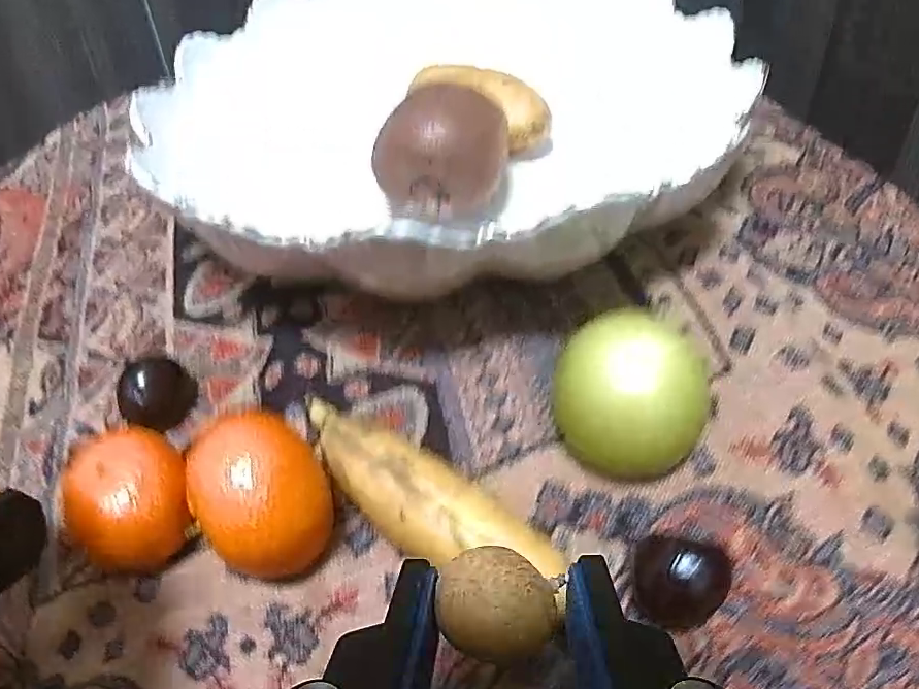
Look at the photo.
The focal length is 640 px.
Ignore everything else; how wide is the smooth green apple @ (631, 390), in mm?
Something like 46 millimetres.
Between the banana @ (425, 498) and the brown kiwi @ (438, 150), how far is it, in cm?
Somewhere around 13.5 centimetres.
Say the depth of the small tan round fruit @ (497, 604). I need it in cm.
Roughly 10.9 centimetres.
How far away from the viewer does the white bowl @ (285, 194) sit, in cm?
27.1 centimetres or so.
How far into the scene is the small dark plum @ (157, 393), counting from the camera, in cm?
Roughly 20.2 centimetres.
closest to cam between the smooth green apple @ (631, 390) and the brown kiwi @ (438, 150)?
The smooth green apple is closer to the camera.
